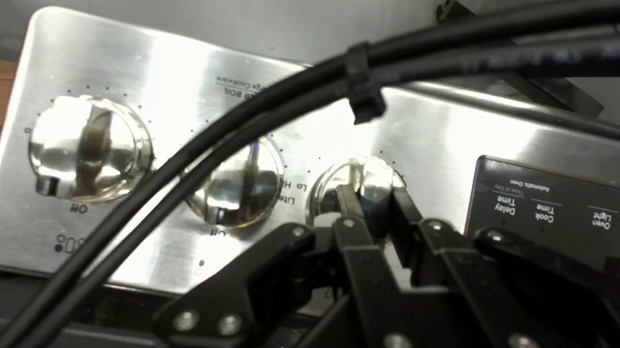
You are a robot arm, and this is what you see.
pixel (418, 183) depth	0.201 m.
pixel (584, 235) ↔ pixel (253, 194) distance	0.198 m.
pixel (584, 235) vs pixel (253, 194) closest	Pixel (253, 194).
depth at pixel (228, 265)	0.104 m.
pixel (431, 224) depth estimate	0.131 m.
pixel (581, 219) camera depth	0.212 m.
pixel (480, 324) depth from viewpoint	0.080 m.
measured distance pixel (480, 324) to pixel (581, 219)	0.180 m.
